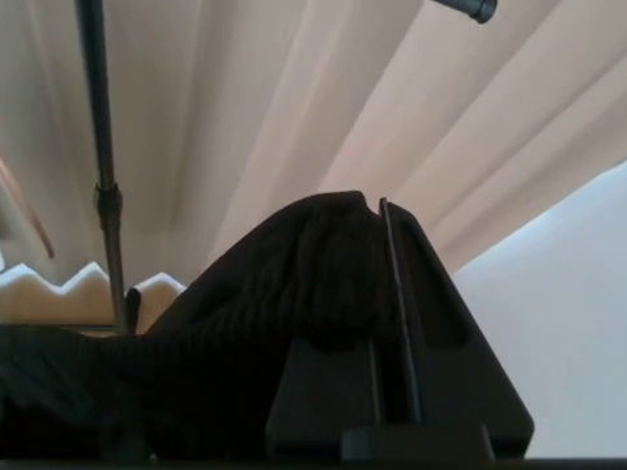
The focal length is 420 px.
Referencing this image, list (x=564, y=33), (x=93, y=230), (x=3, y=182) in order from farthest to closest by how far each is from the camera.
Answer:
(x=93, y=230), (x=3, y=182), (x=564, y=33)

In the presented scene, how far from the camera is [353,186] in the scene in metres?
0.932

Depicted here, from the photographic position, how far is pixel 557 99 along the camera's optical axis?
2.452 feet

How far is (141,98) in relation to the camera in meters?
0.697

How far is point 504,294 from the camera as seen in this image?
3.764ft

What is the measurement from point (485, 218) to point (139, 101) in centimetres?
87.0

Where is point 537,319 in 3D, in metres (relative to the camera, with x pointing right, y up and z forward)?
(0.564, -0.212, 1.031)

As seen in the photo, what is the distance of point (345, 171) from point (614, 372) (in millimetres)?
698

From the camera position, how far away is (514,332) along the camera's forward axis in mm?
1101

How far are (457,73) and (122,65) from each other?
51.7 cm

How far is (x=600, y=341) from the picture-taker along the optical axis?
87.3cm

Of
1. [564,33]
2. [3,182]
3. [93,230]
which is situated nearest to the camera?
[564,33]

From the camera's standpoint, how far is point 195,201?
3.208 ft

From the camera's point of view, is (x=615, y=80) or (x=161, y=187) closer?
(x=615, y=80)

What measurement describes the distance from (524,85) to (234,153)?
538 mm

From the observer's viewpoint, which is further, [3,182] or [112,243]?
[3,182]

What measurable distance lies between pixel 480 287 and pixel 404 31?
86.7 centimetres

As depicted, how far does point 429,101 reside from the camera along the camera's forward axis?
73.2 cm

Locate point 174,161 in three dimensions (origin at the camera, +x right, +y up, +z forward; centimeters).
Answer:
(-27.4, 14.7, 86.1)

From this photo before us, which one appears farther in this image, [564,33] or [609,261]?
[609,261]

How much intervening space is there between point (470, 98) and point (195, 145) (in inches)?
20.20

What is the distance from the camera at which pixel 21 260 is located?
1062 mm

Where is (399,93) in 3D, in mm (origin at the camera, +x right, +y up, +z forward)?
(146, 240, 711)
